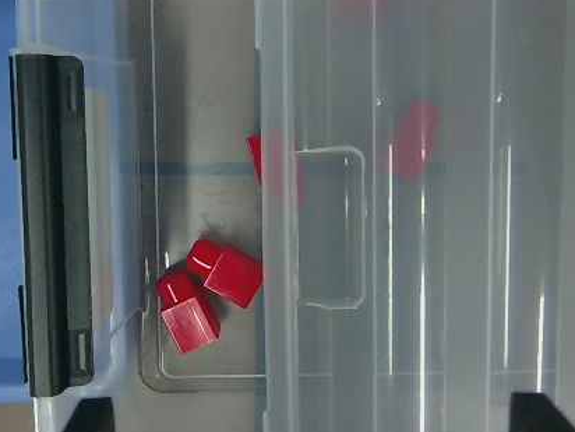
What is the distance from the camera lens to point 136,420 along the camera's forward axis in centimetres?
52.0

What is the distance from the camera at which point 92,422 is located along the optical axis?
133 millimetres

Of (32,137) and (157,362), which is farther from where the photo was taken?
(157,362)

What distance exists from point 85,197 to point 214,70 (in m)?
0.188

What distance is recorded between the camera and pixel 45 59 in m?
0.307

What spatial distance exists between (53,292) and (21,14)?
139 millimetres

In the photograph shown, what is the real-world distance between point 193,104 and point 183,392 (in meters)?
0.226

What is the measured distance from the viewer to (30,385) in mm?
326

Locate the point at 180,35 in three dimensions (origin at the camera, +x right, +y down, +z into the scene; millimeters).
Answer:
(-80, -135, 475)

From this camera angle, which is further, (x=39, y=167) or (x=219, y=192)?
(x=219, y=192)

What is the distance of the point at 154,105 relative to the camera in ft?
1.579

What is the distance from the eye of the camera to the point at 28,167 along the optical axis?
1.026ft

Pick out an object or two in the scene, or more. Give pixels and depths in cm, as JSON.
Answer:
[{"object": "red blocks", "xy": [239, 277], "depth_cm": 47.2}]

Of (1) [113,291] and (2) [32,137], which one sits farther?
(1) [113,291]

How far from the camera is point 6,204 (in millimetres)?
489

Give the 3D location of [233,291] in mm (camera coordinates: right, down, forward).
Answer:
(-39, 54, 472)

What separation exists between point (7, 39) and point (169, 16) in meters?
0.123

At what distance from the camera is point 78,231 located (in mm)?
329
